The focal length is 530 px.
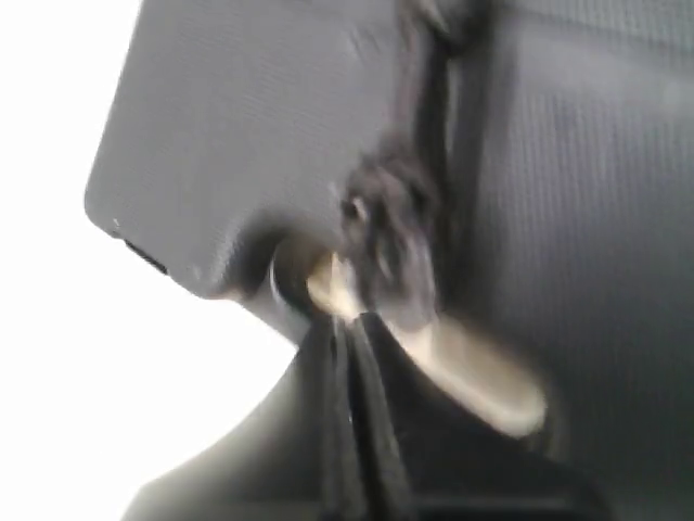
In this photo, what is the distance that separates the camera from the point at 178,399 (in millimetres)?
260

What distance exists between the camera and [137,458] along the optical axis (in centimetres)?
27.2

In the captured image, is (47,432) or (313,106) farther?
(47,432)

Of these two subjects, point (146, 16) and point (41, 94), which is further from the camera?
point (41, 94)

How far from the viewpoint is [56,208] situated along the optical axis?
0.31 m

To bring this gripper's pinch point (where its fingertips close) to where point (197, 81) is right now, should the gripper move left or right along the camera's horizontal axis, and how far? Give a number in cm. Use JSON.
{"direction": "left", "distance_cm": 5.1}

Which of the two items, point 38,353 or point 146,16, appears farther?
point 38,353

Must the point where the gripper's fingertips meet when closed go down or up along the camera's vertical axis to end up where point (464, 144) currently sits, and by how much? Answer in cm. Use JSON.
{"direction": "up", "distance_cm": 5.6}

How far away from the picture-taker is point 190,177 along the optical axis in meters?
0.18

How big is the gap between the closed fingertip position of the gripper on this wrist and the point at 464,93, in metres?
0.08

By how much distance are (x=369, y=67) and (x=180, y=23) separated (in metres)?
0.08

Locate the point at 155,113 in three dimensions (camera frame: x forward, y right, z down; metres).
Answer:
(0.188, -0.066, -0.043)

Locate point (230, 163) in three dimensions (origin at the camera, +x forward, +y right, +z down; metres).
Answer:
(0.172, -0.037, -0.023)

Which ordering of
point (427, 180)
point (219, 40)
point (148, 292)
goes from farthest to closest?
point (148, 292) → point (219, 40) → point (427, 180)

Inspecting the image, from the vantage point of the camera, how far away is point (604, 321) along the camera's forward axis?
126 mm

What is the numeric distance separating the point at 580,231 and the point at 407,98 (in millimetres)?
55

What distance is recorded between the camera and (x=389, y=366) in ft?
0.30

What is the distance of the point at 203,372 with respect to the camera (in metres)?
0.25

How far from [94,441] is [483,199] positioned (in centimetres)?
25.6

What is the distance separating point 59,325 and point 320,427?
288mm

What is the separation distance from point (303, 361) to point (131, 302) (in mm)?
214

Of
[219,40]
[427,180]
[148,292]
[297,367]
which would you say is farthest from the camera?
[148,292]

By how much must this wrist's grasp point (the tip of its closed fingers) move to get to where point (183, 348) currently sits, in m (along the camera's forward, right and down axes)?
(0.139, -0.080, 0.023)

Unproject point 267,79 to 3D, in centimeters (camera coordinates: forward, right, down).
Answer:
(16.6, -2.4, -4.9)

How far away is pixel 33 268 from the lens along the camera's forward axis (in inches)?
12.70

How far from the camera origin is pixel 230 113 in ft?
0.57

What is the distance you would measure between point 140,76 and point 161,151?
0.03 metres
